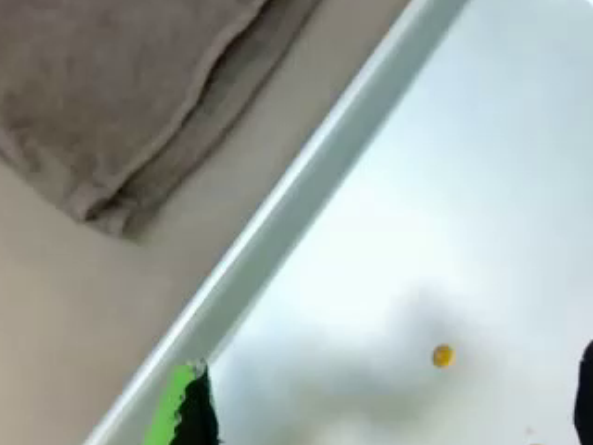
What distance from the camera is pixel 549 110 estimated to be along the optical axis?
256 mm

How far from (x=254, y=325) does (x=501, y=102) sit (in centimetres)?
12.8

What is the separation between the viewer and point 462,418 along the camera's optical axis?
9.62 inches

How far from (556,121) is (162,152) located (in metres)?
0.155

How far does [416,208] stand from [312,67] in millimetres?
67

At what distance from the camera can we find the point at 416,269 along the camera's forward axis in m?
0.248

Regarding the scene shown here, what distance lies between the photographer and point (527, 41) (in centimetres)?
25.9

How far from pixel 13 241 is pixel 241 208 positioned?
89 millimetres

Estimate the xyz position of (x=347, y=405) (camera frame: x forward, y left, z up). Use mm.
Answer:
(243, -19, -67)

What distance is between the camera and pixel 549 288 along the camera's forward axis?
250 mm

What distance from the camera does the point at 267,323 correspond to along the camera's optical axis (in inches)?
9.61

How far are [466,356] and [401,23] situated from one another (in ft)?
0.409

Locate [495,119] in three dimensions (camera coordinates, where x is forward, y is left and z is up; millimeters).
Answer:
(255, -78, 39)

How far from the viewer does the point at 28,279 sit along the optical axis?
24.4 centimetres

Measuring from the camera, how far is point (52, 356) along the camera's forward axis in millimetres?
241

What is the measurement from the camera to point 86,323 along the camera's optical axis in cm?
24.3

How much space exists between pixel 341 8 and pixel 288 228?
3.59 inches

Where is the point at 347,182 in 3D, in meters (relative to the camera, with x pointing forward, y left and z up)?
(0.250, -0.019, 0.015)
